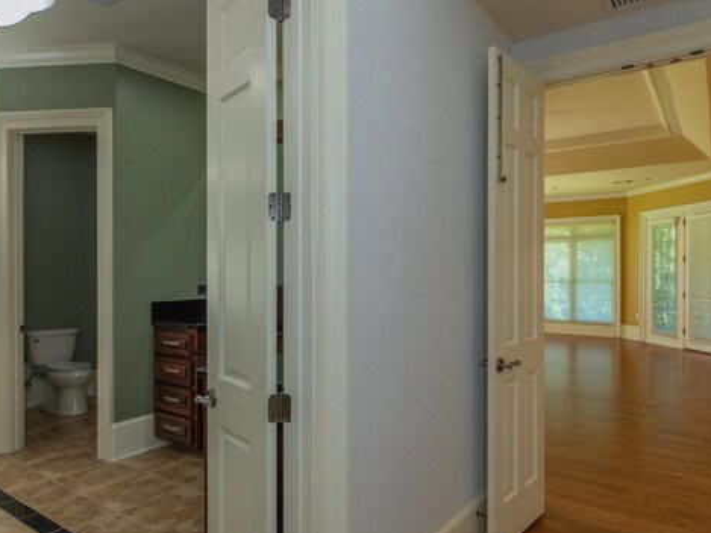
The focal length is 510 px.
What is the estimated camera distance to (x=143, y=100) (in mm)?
3810

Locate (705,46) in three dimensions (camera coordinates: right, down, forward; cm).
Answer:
(158, -99, 226)

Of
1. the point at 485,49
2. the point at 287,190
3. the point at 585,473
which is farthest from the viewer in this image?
the point at 585,473

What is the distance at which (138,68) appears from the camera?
377 cm

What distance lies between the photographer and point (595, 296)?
33.4 ft

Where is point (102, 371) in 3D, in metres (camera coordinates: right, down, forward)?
(-1.75, 0.74, 3.59)

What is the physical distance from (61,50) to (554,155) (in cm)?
530

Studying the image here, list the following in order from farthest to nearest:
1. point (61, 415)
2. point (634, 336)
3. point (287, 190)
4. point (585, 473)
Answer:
point (634, 336) → point (61, 415) → point (585, 473) → point (287, 190)

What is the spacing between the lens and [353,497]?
1578 millimetres

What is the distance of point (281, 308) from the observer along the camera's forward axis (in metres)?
1.69

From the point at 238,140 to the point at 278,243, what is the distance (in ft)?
1.26

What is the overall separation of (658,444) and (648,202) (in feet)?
22.2

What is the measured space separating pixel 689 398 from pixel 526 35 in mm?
4290

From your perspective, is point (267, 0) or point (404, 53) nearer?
point (267, 0)

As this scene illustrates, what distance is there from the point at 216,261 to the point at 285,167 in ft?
1.51

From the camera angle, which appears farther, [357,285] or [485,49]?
[485,49]

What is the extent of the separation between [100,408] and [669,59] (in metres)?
3.99

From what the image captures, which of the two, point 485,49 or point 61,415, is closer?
point 485,49

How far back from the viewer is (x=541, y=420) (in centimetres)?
272

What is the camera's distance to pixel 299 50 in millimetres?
1492

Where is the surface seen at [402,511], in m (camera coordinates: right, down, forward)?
(0.17, 0.90, 1.81)

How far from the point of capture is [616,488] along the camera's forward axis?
9.75 feet

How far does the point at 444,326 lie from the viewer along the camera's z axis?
213 cm
